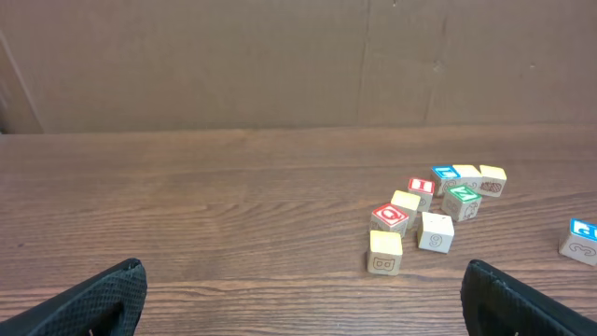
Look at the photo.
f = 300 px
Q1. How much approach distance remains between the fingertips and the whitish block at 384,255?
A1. About 15.2cm.

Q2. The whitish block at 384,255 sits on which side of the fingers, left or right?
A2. I'm going with right.

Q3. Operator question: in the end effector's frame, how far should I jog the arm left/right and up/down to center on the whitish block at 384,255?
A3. Move the gripper 8.1cm right and 12.8cm down.

